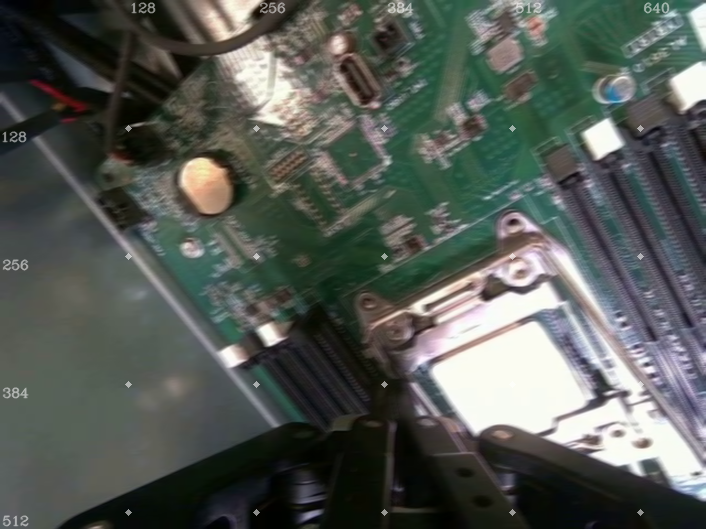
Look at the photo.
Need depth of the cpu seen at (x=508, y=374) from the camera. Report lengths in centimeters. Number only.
14.6

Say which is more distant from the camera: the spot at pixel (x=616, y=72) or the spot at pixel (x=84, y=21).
spot at pixel (x=84, y=21)

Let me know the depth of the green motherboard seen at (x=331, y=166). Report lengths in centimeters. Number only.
14.0

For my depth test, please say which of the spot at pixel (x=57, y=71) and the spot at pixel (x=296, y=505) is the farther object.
spot at pixel (x=57, y=71)

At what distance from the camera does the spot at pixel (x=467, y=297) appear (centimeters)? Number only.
14.0

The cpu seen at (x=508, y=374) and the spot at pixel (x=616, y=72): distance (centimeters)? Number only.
9.5

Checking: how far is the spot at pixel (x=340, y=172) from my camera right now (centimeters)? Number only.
14.0

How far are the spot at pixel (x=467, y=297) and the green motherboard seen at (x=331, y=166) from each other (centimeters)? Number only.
6.1

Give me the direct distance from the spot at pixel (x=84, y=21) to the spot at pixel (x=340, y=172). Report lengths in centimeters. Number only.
10.9

